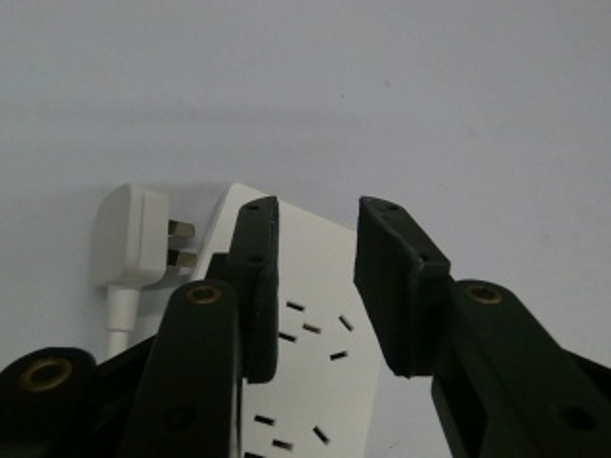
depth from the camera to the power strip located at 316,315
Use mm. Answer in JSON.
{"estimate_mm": 169}
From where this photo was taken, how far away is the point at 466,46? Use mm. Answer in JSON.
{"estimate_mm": 288}
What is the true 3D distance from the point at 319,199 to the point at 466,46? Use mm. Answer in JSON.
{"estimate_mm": 169}
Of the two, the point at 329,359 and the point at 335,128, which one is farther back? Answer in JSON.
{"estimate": "point at 335,128"}
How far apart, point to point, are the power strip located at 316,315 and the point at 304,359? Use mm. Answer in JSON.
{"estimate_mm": 18}
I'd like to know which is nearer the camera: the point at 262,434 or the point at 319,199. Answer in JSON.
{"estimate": "point at 262,434"}
